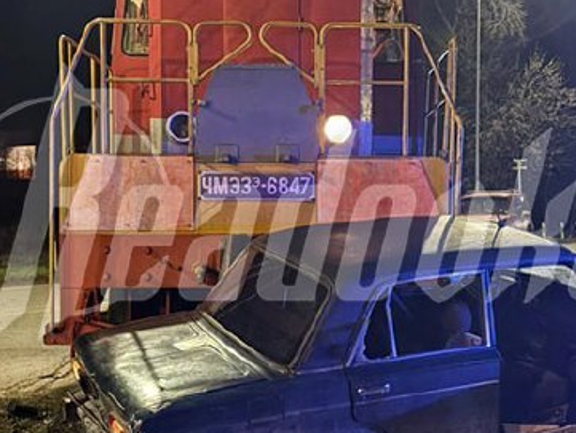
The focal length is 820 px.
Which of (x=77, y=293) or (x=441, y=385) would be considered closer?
(x=441, y=385)

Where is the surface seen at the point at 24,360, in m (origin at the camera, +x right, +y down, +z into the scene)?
(-2.78, 1.52, 8.81)

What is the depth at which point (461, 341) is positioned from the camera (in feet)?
15.1

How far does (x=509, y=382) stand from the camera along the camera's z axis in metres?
5.25

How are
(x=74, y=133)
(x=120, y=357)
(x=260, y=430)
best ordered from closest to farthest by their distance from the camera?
(x=260, y=430)
(x=120, y=357)
(x=74, y=133)

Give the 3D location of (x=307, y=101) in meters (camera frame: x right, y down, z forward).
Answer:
(0.15, -0.88, 6.28)

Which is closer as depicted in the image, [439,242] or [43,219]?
[439,242]

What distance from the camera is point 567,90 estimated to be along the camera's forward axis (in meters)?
28.5

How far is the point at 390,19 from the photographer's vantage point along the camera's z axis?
7.87m

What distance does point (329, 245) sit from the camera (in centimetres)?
496

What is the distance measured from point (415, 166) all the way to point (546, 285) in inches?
49.0

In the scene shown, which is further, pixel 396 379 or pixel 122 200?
pixel 122 200

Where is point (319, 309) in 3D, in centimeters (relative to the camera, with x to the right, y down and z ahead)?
(17, 50, 438)

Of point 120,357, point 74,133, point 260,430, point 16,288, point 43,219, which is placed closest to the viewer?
point 260,430

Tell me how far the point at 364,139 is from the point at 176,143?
1569 mm

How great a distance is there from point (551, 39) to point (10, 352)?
82.0 ft

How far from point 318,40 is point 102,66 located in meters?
1.59

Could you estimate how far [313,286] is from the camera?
458 cm

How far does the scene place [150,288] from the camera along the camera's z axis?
558 cm

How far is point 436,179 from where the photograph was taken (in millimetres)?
5951

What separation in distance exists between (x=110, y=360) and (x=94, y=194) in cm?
119

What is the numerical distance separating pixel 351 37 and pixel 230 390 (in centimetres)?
396

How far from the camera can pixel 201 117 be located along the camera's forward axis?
621 cm
